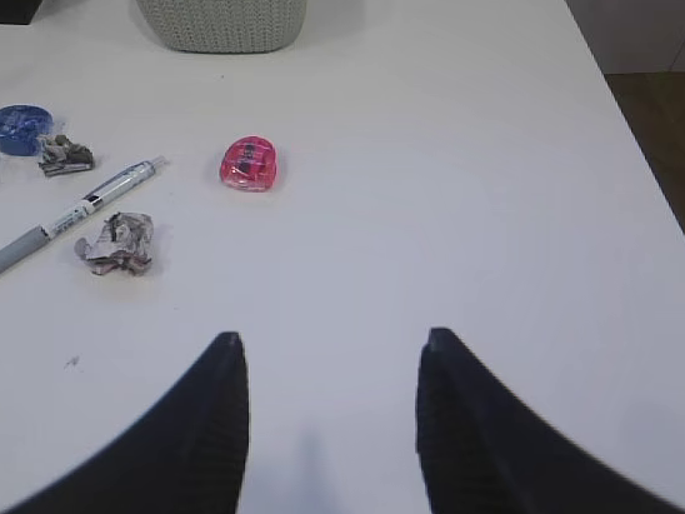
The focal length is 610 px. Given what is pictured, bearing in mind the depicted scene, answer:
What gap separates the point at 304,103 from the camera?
1.591 feet

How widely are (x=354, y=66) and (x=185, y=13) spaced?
0.14m

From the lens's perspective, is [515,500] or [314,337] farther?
[314,337]

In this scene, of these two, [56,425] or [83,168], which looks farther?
[83,168]

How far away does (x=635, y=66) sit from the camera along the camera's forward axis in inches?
60.31

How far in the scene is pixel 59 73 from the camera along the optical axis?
499 mm

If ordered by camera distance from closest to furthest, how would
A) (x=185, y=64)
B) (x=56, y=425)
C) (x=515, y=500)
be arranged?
(x=515, y=500)
(x=56, y=425)
(x=185, y=64)

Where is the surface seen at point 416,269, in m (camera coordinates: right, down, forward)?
(0.048, 0.008, 0.395)

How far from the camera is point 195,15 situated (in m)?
0.48

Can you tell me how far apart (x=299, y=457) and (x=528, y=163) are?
0.27 m

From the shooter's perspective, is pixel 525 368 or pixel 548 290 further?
pixel 548 290

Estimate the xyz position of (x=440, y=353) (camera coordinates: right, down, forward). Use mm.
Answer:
(17, 16, 106)

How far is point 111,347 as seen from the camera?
0.36 meters

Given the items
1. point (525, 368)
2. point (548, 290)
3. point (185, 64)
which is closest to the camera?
point (525, 368)

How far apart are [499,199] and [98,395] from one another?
28.4 centimetres

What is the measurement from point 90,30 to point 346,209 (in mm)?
302

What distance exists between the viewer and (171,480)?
72 millimetres

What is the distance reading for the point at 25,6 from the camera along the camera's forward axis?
0.53 m

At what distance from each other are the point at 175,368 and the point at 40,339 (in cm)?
8.2

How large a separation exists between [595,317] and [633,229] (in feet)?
0.26

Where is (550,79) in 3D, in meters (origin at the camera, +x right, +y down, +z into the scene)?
(0.173, -0.148, 0.507)

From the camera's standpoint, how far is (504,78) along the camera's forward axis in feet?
1.67

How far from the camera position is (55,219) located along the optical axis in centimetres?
39.9
